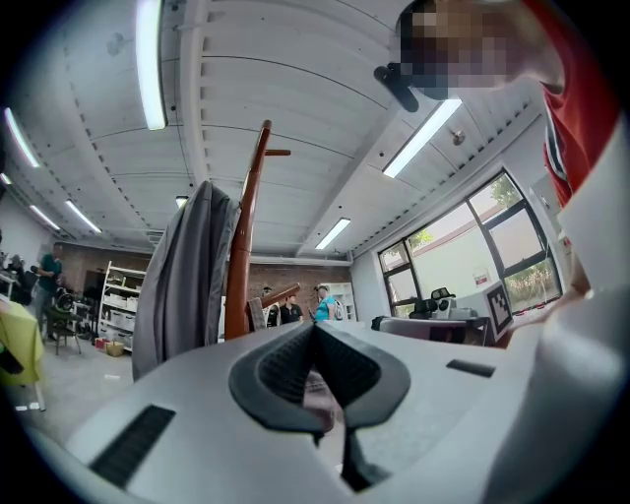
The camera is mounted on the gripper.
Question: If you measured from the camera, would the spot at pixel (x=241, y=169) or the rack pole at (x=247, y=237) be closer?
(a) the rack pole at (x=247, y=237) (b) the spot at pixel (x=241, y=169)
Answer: a

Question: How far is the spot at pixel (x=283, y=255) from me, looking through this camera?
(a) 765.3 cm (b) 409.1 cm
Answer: b

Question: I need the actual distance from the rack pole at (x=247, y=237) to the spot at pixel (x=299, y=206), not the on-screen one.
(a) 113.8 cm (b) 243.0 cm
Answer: b

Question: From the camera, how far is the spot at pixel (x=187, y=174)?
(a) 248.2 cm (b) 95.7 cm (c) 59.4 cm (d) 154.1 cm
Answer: d

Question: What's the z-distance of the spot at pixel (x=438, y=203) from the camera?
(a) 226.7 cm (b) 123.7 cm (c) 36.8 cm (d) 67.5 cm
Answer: a

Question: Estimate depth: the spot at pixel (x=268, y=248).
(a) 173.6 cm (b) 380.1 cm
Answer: b

